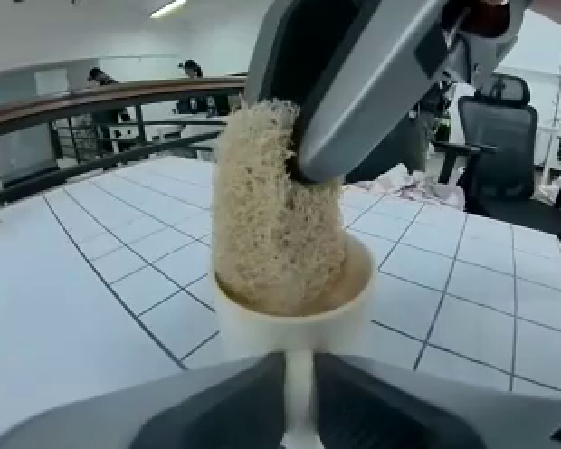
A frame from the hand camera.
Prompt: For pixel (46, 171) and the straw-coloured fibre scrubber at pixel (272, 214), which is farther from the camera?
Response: pixel (46, 171)

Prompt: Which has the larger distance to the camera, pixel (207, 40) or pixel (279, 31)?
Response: pixel (207, 40)

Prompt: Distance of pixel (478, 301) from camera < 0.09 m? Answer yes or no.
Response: no

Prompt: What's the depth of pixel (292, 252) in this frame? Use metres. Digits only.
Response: 0.112

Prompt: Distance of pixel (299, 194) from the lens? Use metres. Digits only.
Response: 0.109

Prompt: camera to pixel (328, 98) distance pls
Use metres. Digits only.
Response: 0.093

